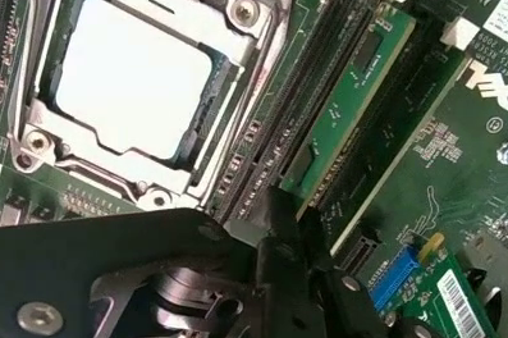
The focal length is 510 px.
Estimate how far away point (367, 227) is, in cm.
18.6
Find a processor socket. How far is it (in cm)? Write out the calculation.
Position in the image: (155, 48)
Edge pixels: (29, 55), (262, 92)
Span in the image = √((262 - 29)² + (92 - 55)²) = 236 px
Actual span ≈ 7.7 cm
Depth = focal length × actual span / span in the image = 510 × 7.7 / 236 = 16.6 cm
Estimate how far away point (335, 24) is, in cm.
15.2
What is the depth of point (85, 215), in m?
0.195
